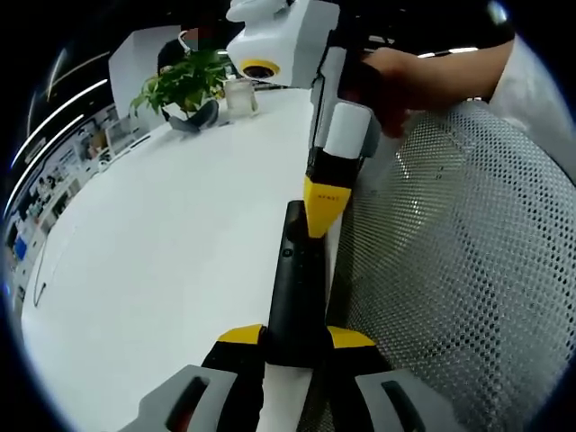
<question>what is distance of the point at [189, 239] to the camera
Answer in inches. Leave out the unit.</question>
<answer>7.4</answer>
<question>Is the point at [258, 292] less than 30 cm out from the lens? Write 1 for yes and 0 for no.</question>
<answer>1</answer>
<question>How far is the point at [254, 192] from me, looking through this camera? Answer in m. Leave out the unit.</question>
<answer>0.237</answer>
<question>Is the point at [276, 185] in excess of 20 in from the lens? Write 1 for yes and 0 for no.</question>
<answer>0</answer>
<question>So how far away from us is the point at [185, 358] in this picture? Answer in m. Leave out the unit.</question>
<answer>0.105</answer>
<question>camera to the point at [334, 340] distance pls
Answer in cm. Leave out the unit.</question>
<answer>8.6</answer>
